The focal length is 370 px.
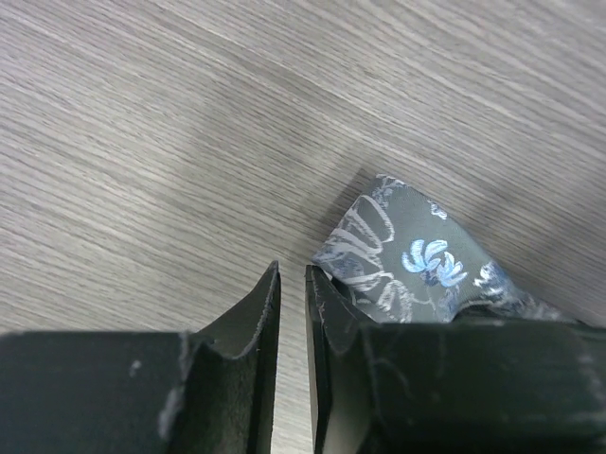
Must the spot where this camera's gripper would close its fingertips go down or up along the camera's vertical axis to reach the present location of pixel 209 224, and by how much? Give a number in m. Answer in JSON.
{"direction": "up", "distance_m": 0.020}

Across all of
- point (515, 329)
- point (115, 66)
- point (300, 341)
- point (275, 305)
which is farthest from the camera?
point (300, 341)

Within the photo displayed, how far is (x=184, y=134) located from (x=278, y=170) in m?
0.042

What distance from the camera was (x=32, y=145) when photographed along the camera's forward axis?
15.0cm

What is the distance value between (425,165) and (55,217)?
0.162 metres

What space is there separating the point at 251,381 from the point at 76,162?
0.142 m

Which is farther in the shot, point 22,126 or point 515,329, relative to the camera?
point 22,126

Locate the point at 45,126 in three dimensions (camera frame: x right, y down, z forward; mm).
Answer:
(-105, -42, 149)

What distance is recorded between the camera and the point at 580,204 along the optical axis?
0.580 feet

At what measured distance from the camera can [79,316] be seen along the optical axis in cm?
16.3

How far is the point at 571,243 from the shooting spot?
0.589 ft

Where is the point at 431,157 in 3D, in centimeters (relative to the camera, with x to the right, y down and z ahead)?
(5.7, -3.2, 16.6)

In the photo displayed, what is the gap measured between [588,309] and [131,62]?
0.243m

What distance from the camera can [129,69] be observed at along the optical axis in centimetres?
14.9

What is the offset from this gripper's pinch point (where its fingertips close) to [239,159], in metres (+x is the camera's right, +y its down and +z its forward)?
(-0.024, -0.048, 0.010)

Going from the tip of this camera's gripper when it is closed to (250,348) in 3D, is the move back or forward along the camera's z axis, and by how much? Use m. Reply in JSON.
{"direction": "back", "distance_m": 0.084}

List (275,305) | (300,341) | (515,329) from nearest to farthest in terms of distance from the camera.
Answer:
(515,329) → (275,305) → (300,341)

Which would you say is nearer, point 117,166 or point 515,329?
point 515,329

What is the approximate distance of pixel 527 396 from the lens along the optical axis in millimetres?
31

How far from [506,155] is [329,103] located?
8.5 centimetres

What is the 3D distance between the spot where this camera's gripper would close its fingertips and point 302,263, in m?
0.020

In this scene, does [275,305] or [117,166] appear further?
[117,166]

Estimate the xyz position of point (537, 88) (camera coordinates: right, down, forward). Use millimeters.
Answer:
(105, -63, 166)

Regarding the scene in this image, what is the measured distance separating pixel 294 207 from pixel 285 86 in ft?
0.168

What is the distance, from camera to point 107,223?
0.518 feet

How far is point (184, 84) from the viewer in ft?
0.498

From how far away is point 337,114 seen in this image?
16.0 centimetres
